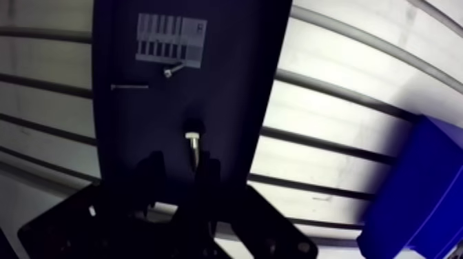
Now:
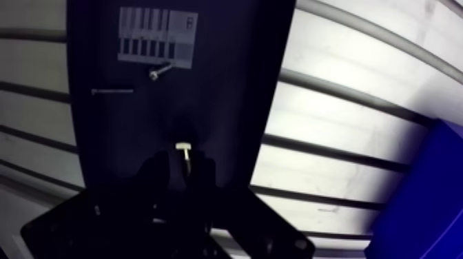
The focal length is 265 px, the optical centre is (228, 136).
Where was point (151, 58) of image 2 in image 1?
[166, 59]
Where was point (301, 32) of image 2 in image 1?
[295, 38]
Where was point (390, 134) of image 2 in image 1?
[377, 128]
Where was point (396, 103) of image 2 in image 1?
[382, 100]
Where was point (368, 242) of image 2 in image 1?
[359, 232]
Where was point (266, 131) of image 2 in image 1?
[263, 124]
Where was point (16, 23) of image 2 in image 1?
[39, 24]
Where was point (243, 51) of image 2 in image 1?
[245, 53]
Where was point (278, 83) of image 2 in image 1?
[275, 81]
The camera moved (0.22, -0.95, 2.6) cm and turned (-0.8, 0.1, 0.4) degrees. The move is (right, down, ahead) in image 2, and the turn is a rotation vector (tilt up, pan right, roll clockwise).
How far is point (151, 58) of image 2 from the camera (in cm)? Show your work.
In image 1: (166, 59)
Lens distortion: too large to triangulate
Depth ≈ 15.8 cm
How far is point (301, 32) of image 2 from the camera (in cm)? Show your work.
In image 1: (295, 38)
Lens distortion: too large to triangulate
Depth ≈ 15.2 cm
